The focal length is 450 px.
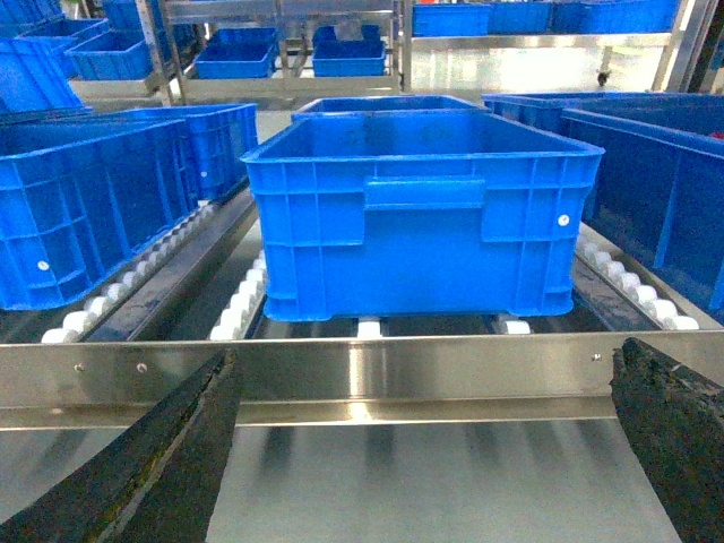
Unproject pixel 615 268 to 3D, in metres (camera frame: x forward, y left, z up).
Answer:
(0.585, -0.317, 0.016)

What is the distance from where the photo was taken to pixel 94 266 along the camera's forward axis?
0.539 m

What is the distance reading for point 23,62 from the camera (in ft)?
3.463

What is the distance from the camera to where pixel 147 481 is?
6.7 centimetres

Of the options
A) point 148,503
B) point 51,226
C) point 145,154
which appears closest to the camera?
point 148,503

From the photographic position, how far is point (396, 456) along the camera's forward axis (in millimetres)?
731

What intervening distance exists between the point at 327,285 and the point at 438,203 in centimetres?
13.4

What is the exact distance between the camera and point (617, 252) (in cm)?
67.6

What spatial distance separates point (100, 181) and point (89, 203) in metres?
0.037

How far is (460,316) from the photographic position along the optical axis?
0.476 m

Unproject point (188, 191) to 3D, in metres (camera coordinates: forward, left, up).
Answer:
(0.805, 0.324, 0.159)

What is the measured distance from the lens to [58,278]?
48.3cm

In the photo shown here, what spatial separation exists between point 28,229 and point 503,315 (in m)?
0.491

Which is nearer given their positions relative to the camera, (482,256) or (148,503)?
(148,503)

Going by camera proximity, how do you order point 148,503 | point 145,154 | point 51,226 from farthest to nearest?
1. point 145,154
2. point 51,226
3. point 148,503

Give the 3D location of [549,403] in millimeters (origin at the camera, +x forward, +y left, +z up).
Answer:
(435, -172, -118)

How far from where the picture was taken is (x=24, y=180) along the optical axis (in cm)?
44.0

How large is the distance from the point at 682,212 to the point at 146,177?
0.704 m

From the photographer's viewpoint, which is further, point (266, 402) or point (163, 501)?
point (266, 402)

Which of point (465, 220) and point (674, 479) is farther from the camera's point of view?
point (465, 220)

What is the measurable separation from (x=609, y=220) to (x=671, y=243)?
0.495 feet

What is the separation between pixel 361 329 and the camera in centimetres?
45.3

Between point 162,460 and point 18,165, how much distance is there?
491mm
